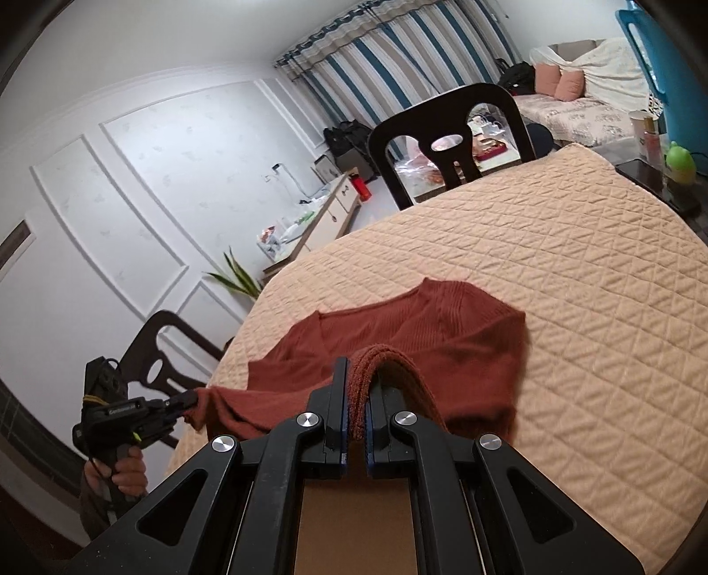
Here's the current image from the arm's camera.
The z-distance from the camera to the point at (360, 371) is 10.3 cm.
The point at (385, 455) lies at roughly 7.1 cm from the camera.
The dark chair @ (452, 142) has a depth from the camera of 52.9 cm.
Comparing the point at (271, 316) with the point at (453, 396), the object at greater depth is the point at (271, 316).
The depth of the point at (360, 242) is 54.2 cm.
